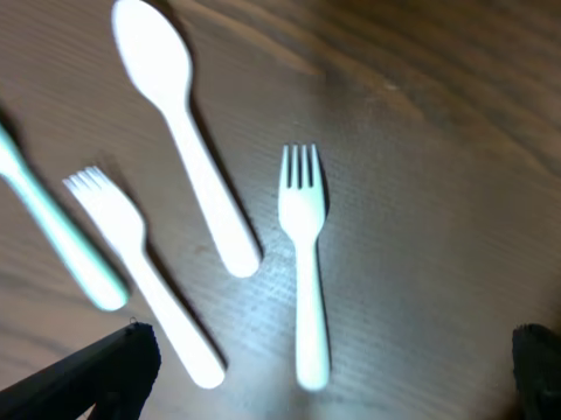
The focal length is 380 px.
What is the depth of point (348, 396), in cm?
25.7
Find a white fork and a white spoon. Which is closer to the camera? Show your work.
White fork: at (111, 210), depth ~ 22.9 cm
White spoon: at (153, 51), depth ~ 19.9 cm
Compare the depths: 19.9 < 22.9
Closer: white spoon
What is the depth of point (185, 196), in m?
0.227
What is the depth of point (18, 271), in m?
0.248
